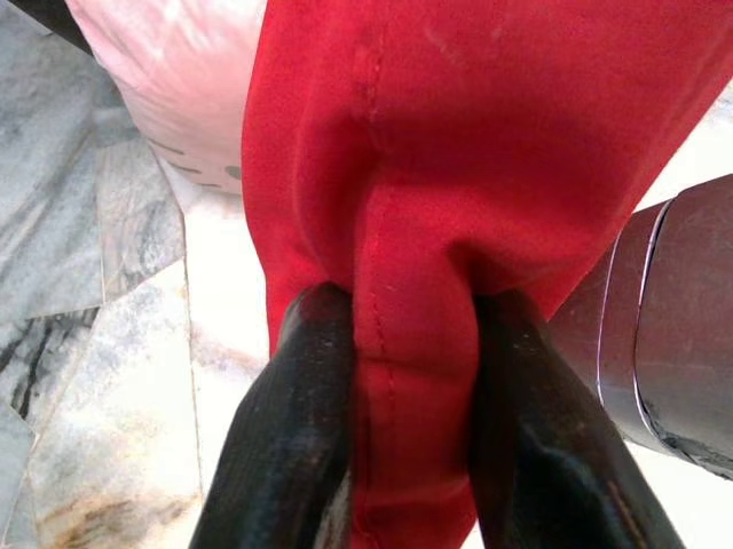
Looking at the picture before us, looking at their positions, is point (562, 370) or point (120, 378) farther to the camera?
point (120, 378)

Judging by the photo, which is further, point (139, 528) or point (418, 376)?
point (139, 528)

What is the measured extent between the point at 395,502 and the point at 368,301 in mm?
38

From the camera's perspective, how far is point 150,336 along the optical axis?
692 mm

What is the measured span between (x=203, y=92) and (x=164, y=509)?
565 mm

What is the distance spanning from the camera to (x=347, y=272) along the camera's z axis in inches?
2.78

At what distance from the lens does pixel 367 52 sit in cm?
5.5

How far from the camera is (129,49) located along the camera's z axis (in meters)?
0.44

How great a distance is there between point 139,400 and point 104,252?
24.0cm

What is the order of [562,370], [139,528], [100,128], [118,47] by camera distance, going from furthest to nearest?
[100,128], [139,528], [118,47], [562,370]

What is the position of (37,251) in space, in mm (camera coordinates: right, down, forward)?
(-536, -40, 737)

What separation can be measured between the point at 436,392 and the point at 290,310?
2.5 cm

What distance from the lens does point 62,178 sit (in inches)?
29.77

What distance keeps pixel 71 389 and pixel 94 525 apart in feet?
0.65

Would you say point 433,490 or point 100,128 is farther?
point 100,128

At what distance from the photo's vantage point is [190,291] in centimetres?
69.8

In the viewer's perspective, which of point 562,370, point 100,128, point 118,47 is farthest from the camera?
point 100,128

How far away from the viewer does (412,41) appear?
0.174ft

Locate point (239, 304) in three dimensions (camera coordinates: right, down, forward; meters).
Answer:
(-0.194, 0.043, 0.685)

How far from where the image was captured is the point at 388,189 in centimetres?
6.1

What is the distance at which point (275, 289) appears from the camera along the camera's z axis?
9.7 cm

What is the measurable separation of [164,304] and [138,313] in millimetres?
44

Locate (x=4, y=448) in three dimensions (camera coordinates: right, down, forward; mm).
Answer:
(-545, 258, 685)
